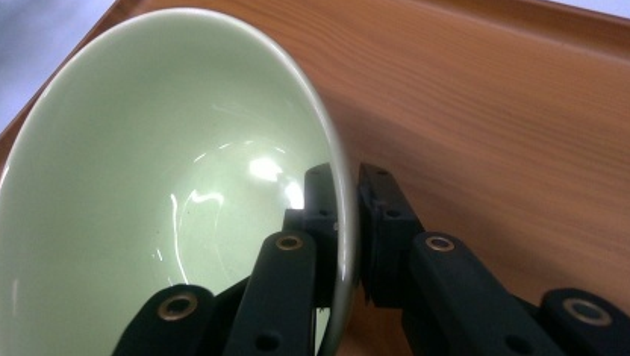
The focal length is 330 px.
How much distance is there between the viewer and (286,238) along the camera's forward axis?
0.075m

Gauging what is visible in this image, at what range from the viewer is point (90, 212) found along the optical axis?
0.528 feet

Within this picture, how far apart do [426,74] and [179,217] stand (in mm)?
143

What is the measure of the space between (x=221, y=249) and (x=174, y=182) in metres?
0.044

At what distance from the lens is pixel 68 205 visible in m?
0.153

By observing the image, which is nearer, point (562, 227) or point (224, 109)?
point (562, 227)

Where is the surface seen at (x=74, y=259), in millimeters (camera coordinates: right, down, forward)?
(-112, 38, 152)

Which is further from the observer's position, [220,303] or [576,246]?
[576,246]

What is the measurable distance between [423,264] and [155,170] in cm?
15.0

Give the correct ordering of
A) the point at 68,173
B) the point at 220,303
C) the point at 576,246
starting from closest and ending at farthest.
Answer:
the point at 220,303 < the point at 576,246 < the point at 68,173

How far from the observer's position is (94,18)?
0.257 metres

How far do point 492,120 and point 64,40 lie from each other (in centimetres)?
31.2

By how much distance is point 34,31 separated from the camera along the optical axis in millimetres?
276

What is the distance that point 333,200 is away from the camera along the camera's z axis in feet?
0.283

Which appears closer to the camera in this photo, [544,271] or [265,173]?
[544,271]

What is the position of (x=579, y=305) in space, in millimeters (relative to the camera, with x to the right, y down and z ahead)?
(46, 22, 57)

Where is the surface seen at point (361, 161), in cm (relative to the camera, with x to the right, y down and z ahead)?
(2.1, -0.8, 14.9)

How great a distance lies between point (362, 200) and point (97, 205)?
0.142 m

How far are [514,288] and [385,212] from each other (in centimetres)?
7.5

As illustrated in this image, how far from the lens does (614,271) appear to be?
4.34 inches

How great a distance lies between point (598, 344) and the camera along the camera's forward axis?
0.049 metres

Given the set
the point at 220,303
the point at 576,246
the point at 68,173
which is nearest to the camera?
the point at 220,303

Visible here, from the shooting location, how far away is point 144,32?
11.5 centimetres
